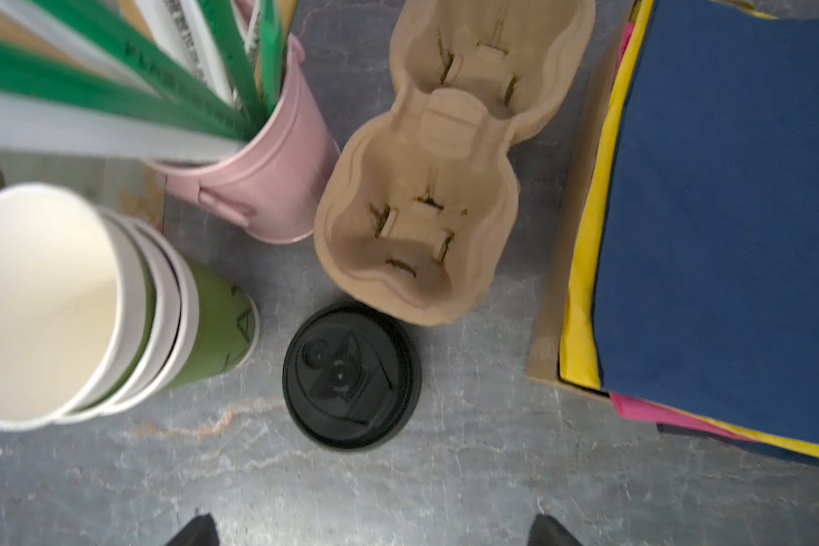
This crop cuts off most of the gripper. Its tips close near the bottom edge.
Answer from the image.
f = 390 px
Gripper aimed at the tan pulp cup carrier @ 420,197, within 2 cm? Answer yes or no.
No
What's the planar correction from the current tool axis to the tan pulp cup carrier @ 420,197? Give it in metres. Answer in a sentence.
To line the gripper up with the tan pulp cup carrier @ 420,197 in its own frame, it should move 0.036 m right and 0.037 m up.
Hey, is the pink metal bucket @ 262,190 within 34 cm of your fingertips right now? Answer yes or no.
Yes
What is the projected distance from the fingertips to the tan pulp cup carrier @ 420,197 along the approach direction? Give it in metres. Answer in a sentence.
Along the gripper's pointing direction, the tan pulp cup carrier @ 420,197 lies ahead of the fingertips by 0.202 m.
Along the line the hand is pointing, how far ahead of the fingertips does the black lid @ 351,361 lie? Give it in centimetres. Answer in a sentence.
In the pointing direction, the distance still to close between the jaws and the black lid @ 351,361 is 13.4 cm.
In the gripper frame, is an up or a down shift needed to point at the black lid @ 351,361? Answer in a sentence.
In the end effector's frame, the vertical direction toward the black lid @ 351,361 is down.
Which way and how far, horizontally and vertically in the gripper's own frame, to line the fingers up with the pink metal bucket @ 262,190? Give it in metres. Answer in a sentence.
To center the pink metal bucket @ 262,190 on the tool axis, the gripper moves 0.055 m left and 0.050 m up.
